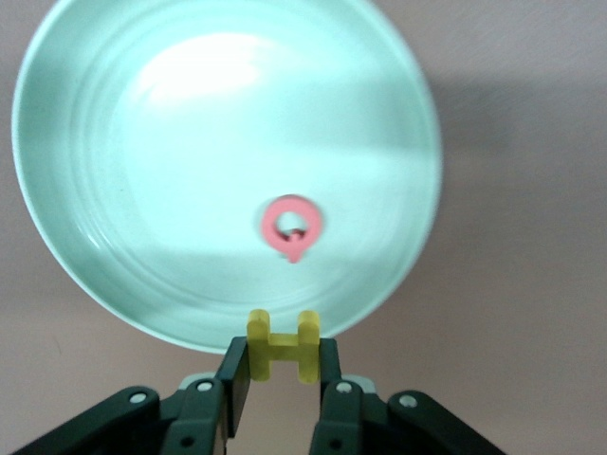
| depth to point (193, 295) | 9 inches. |
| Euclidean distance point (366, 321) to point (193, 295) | 4 inches. |
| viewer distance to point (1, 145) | 8 inches. |
